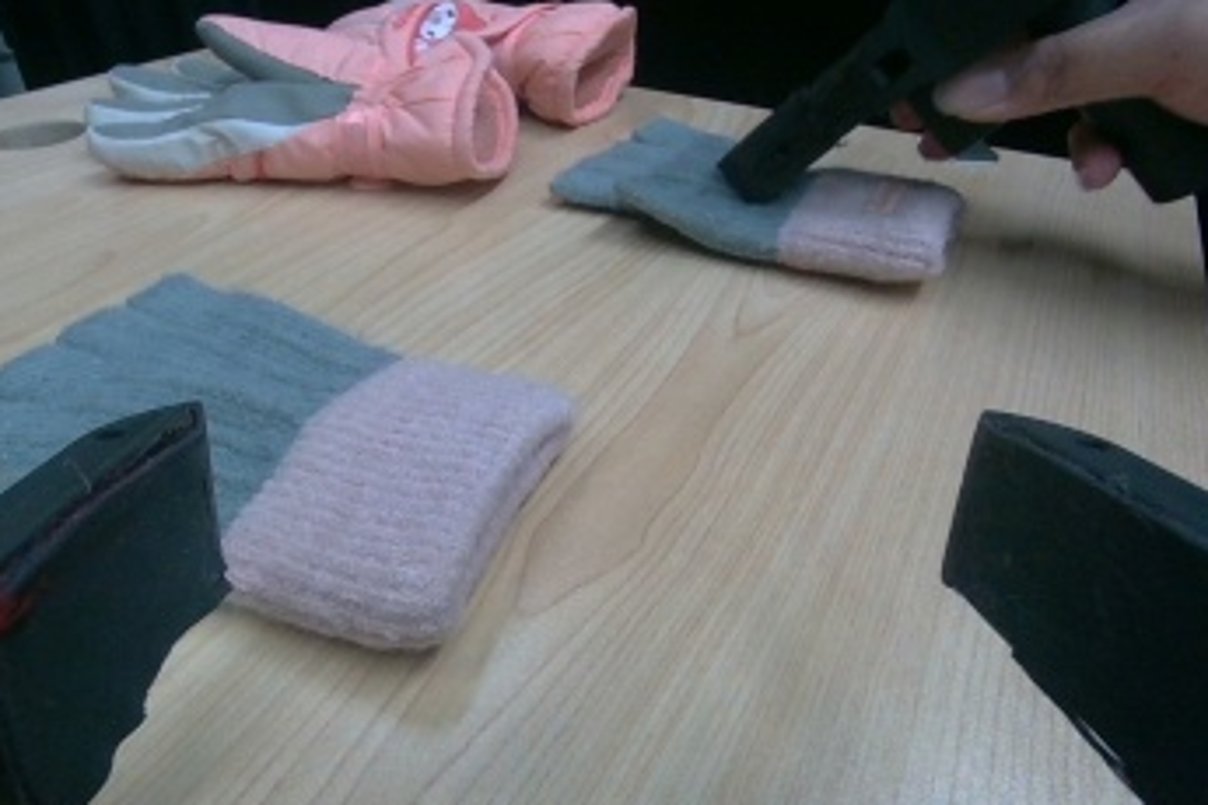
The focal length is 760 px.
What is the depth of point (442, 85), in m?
0.313
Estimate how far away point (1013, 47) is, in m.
0.231
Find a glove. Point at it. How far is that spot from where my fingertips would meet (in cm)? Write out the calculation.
Where the fingertips would meet: at (576, 460), depth ≈ 11.4 cm
Glove: at (852, 225), depth ≈ 27.1 cm
Forward = object depth − fingertip depth = 27.1 − 11.4 = 15.7 cm
Right of the fingertips ≈ 11.2 cm
Down from the fingertips ≈ -7.4 cm
Straight-line distance = √(forward² + right² + down²) = √(15.7² + 11.2² + (-7.4)²) = 20.7 cm
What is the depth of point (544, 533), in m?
0.175
